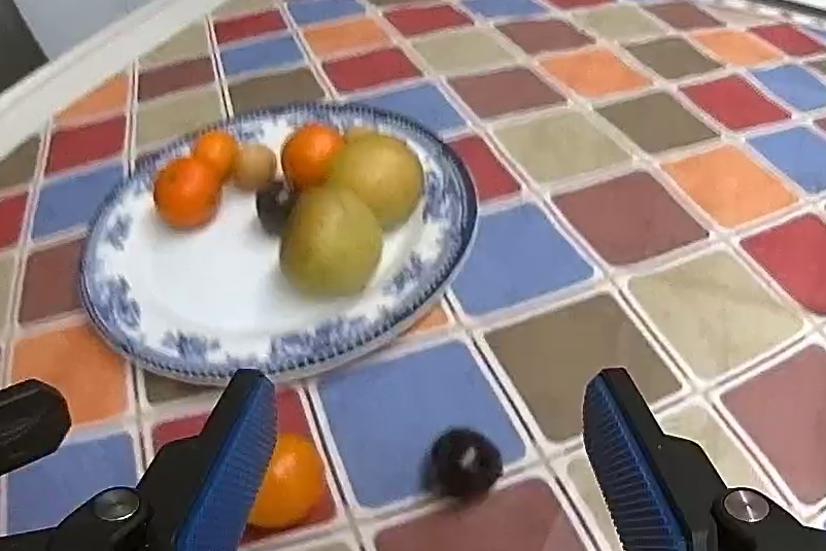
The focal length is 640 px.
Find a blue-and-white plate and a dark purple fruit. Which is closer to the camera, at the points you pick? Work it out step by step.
Blue-and-white plate: pixel (200, 307), depth ≈ 29.3 cm
Dark purple fruit: pixel (462, 460), depth ≈ 20.6 cm
Depths: 20.6 < 29.3
Closer: dark purple fruit
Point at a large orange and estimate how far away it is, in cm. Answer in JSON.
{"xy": [291, 483], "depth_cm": 20.0}
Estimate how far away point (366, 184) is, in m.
0.30
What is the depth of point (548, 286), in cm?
29.8
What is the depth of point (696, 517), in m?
0.08
